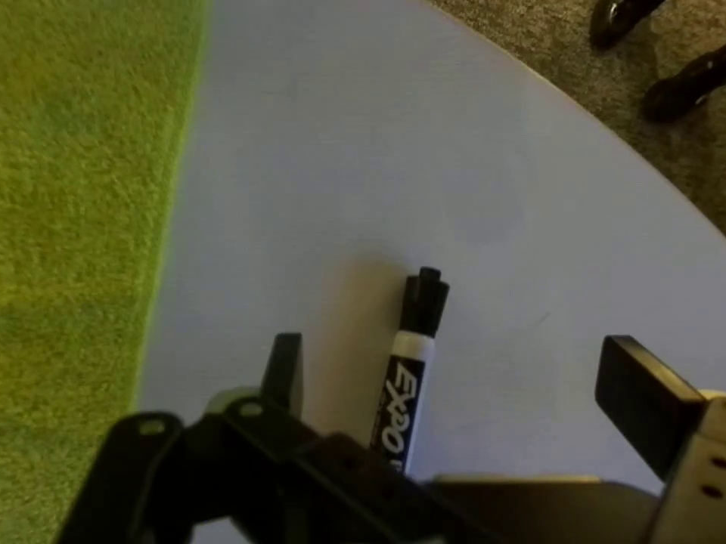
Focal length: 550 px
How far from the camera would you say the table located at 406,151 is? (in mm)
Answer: approx. 245 mm
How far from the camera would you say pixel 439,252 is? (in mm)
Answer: approx. 247 mm
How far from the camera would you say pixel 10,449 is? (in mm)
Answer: approx. 183 mm
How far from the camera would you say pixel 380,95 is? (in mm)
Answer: approx. 243 mm
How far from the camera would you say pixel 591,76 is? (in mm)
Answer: approx. 1257 mm
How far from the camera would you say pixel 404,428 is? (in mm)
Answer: approx. 221 mm
